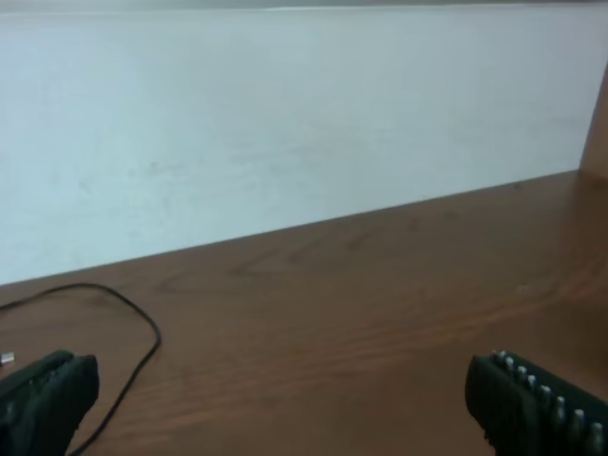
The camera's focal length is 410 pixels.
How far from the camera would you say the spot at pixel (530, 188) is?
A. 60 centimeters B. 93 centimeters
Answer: B
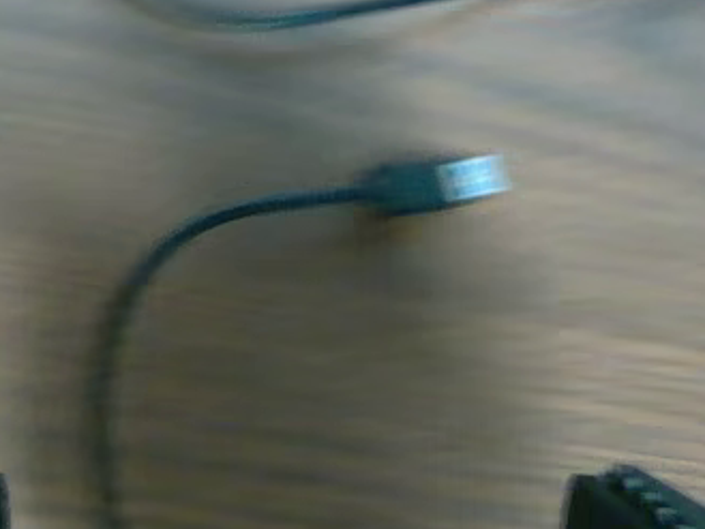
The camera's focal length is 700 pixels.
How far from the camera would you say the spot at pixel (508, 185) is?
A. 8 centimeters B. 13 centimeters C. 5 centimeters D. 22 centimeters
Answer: D
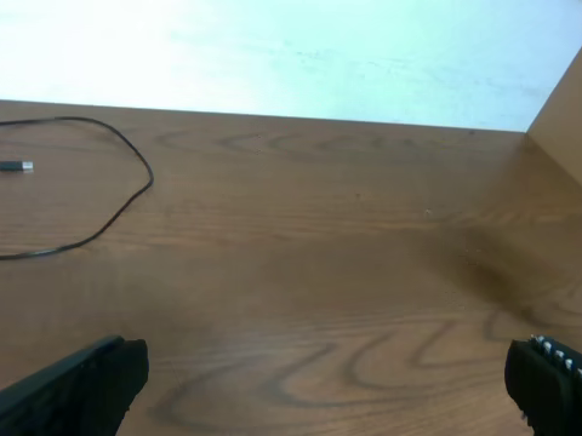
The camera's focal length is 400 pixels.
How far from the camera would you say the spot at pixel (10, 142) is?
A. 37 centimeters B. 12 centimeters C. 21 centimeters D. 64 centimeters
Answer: D
